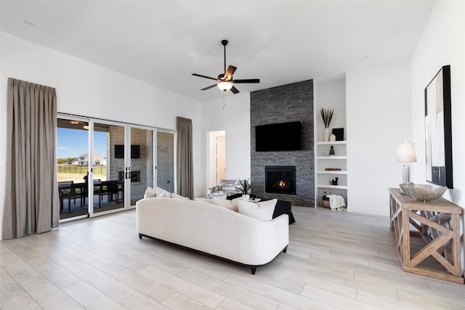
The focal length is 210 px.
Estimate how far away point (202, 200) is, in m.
2.94
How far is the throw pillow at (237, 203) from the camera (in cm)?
270.1
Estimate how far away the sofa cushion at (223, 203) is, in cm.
273.6
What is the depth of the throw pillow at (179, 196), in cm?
315.1
